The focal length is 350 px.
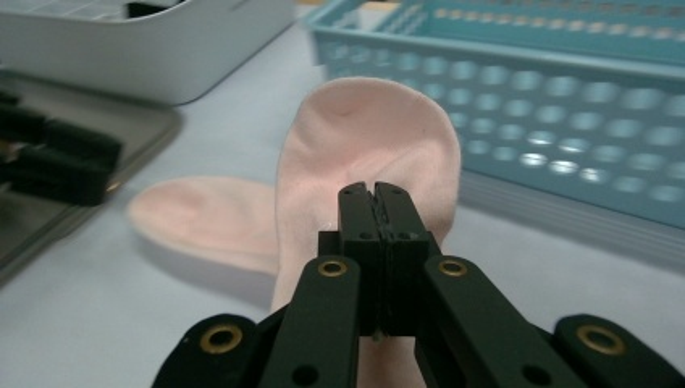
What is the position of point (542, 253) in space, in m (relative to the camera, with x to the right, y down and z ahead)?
(0.103, 0.030, 0.179)

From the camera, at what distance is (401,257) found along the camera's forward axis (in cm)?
8.0

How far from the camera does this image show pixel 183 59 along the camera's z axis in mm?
292

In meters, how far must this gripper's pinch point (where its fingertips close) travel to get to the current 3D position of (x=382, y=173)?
0.040

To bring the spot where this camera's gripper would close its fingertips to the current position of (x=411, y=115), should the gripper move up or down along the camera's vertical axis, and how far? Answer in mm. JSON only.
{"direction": "up", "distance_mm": 38}

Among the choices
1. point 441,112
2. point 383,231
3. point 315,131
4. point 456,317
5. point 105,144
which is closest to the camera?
point 456,317

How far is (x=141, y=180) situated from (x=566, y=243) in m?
0.272

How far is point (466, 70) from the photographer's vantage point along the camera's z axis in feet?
0.579

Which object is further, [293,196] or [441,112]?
[293,196]

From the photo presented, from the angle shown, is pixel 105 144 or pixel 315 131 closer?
pixel 315 131

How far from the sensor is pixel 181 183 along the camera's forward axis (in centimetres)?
23.0

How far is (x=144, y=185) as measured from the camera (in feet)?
0.812

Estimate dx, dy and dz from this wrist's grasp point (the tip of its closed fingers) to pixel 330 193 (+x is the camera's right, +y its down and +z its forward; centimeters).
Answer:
(-1.4, -0.7, 4.9)

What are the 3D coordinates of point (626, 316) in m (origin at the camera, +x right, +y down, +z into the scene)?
(0.125, 0.054, 0.153)

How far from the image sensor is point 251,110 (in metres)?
0.301

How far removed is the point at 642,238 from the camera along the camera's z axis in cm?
17.9

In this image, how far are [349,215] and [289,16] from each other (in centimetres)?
39.4

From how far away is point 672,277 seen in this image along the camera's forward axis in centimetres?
16.3

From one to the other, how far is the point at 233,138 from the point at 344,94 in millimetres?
154

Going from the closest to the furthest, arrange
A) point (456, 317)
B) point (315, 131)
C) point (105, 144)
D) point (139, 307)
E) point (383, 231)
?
point (456, 317) < point (383, 231) < point (315, 131) < point (139, 307) < point (105, 144)

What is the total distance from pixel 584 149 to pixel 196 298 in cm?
21.0

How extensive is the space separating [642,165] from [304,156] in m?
0.159

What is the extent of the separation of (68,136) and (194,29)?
5.37 inches

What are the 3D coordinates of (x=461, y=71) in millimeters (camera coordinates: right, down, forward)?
(61, -62, 178)

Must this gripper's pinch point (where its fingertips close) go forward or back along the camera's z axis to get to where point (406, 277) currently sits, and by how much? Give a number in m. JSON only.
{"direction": "back", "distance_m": 0.032}

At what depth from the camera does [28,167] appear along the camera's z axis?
18.5 centimetres

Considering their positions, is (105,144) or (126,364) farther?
(105,144)
